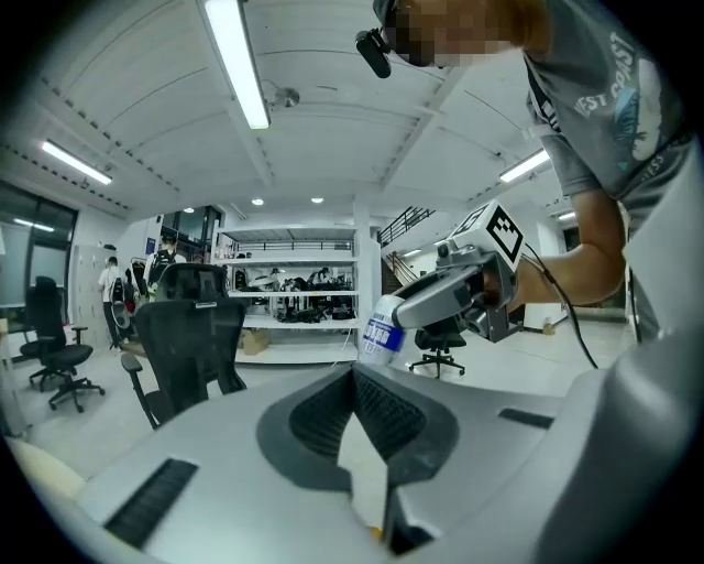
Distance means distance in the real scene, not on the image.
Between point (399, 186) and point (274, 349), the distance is 3.59 m.
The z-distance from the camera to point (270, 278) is 2.27 m.
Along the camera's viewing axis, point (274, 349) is 2.24 m out.
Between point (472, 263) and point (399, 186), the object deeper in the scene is point (399, 186).
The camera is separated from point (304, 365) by 2.14 m.
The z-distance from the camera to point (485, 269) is 0.14 m.
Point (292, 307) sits 2.28 m from the camera.
